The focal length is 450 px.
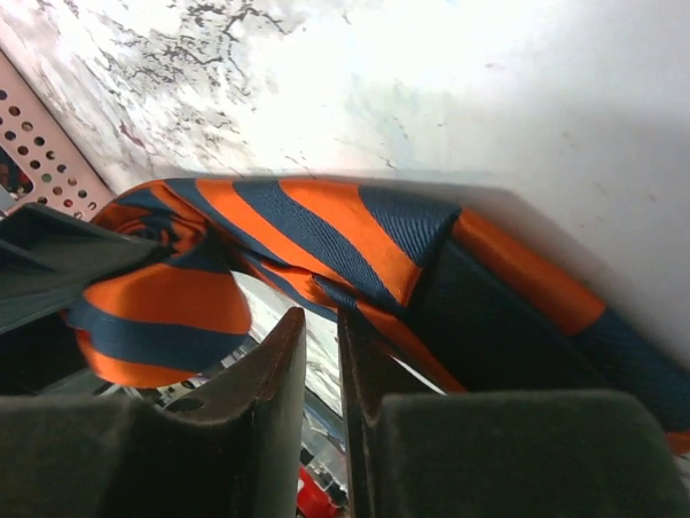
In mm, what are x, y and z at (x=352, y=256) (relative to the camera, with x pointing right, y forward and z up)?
(2, 103, 1)

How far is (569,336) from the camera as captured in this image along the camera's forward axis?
0.069m

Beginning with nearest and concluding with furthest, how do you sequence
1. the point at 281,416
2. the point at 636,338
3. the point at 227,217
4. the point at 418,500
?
1. the point at 418,500
2. the point at 636,338
3. the point at 281,416
4. the point at 227,217

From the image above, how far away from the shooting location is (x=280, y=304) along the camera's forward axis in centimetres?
22.9

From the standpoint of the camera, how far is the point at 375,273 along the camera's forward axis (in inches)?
3.92

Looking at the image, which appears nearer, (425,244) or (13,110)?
(425,244)

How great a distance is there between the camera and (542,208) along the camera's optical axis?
0.063m

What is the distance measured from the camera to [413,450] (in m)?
0.032

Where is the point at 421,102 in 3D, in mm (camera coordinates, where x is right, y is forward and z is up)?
(11, 66, 23)

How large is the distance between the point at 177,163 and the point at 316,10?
0.139 metres

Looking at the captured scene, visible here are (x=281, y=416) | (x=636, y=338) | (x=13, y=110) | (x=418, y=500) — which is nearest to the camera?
(x=418, y=500)

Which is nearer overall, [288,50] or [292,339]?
[288,50]

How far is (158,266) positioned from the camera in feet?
0.522

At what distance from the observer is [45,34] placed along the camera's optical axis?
0.703 ft

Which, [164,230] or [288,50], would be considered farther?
[164,230]

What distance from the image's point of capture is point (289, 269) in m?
0.145

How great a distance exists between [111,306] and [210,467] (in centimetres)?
12.0

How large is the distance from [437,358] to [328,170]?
0.048m

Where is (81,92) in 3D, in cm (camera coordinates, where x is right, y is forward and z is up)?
(-14.3, 24.1, 9.1)

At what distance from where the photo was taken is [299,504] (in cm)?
108.9

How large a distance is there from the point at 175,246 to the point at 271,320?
0.112 metres

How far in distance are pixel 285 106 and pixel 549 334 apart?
6.7 centimetres

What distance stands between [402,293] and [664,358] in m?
0.047
